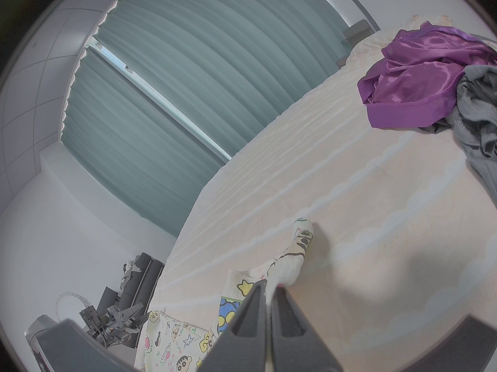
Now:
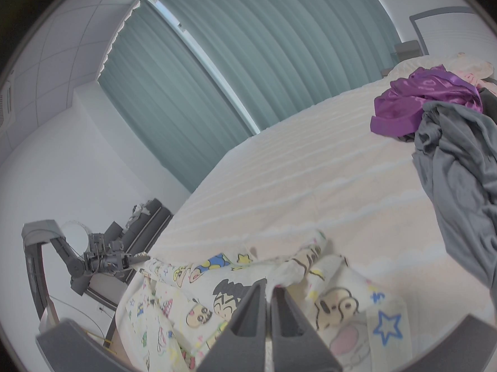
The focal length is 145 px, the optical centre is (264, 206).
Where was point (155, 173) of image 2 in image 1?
[137, 225]
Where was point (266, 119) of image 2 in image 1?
[234, 144]
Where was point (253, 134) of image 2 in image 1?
[225, 162]
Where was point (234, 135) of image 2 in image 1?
[205, 168]
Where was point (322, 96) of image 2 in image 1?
[284, 105]
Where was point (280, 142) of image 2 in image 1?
[252, 169]
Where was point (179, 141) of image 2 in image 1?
[153, 188]
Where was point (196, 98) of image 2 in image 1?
[157, 139]
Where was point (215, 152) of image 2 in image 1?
[191, 190]
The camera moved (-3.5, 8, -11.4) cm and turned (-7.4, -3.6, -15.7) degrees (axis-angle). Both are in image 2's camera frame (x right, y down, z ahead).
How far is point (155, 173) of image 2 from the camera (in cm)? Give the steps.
Same point in image 1: (137, 225)
Lens distortion: too large to triangulate
Depth by eye ≈ 188.9 cm
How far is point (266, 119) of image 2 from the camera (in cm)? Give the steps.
Same point in image 1: (234, 144)
Lens distortion: too large to triangulate
Depth by eye ≈ 133.1 cm
